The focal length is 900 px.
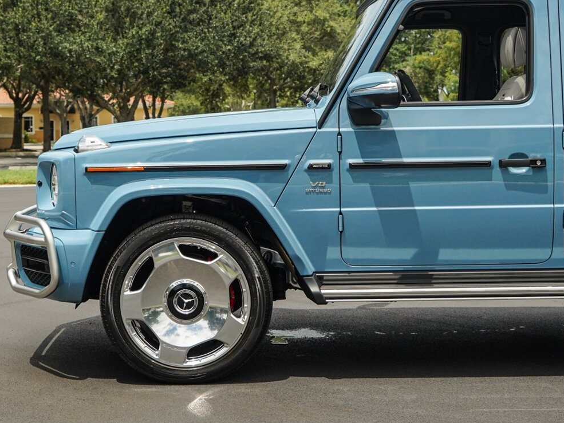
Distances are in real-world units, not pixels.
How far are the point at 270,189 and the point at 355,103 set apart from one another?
652 mm

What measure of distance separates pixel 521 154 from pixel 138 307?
2246 mm

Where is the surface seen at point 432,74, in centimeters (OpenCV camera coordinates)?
(117, -107, 697)

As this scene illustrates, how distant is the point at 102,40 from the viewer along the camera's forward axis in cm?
3438

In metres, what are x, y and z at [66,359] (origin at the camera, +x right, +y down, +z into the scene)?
(-1.34, 0.92, 5.67)

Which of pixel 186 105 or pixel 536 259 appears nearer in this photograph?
pixel 536 259

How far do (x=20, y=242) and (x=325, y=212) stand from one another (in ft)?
5.75

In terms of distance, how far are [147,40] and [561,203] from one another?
3103 centimetres

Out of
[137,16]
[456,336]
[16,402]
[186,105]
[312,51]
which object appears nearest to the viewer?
[16,402]

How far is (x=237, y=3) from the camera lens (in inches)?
1485

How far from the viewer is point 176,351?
495 centimetres

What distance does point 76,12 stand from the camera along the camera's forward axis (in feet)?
113

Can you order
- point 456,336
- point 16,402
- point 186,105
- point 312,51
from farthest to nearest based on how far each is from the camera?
point 186,105 → point 312,51 → point 456,336 → point 16,402

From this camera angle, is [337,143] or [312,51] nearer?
[337,143]

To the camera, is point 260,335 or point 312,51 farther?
point 312,51

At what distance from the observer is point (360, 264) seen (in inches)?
195

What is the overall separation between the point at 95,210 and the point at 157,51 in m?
30.5

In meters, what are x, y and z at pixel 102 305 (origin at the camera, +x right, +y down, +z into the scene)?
(-0.97, 0.51, 4.95)

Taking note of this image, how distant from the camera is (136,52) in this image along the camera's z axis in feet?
114

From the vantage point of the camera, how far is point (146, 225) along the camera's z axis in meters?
5.00

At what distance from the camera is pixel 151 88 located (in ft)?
123

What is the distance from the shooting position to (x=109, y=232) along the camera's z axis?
5165 millimetres

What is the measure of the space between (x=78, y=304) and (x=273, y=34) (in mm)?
39359
